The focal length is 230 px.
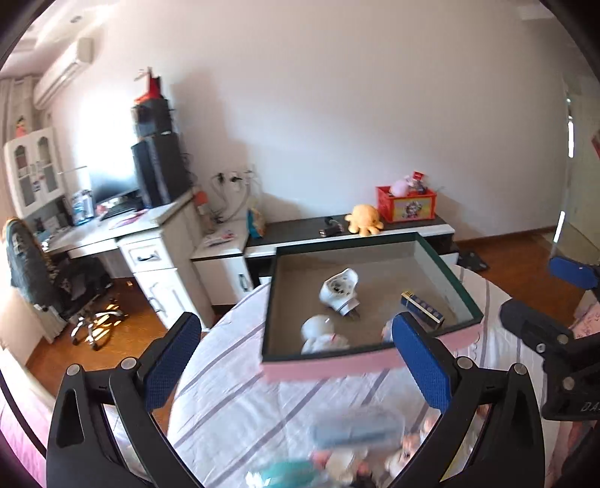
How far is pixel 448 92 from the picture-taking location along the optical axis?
3.407 ft

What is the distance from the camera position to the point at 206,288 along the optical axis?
4.164 feet

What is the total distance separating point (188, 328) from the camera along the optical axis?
0.09 metres

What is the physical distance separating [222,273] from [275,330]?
981mm

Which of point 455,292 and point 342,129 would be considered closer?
point 455,292

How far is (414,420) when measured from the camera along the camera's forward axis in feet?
0.57

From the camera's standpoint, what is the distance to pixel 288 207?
144.1cm

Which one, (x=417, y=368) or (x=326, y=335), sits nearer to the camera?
(x=417, y=368)

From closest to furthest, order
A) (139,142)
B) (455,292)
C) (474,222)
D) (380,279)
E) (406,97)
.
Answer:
1. (455,292)
2. (380,279)
3. (139,142)
4. (406,97)
5. (474,222)

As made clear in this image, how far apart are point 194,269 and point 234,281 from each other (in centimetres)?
23.4

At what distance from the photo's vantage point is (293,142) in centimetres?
125.1

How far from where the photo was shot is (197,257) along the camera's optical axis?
3.826 ft

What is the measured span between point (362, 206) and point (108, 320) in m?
2.06

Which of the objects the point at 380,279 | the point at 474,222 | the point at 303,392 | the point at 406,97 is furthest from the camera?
the point at 474,222

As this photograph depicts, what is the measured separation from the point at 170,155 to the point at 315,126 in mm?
835

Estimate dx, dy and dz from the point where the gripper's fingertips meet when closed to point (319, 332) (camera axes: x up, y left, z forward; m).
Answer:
(-0.066, -0.030, 0.129)

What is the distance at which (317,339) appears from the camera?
25.1 centimetres

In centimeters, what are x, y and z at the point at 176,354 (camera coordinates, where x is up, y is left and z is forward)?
(-4.5, 4.9, 8.0)

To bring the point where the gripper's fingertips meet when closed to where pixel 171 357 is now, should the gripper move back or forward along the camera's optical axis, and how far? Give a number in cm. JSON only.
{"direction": "back", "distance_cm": 5.5}

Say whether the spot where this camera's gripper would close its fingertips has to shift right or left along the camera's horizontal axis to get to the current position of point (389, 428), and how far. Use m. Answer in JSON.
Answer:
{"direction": "right", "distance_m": 0.090}

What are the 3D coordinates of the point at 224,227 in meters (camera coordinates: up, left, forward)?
(0.121, 0.429, 1.369)

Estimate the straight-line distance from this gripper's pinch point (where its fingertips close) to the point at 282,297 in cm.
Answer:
24.4

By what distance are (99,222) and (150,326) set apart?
2.701 feet

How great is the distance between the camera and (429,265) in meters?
0.36

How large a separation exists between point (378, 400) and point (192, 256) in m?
1.17

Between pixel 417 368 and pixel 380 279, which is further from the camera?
pixel 380 279

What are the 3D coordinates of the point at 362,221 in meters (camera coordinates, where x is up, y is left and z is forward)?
(0.133, -0.354, 1.170)
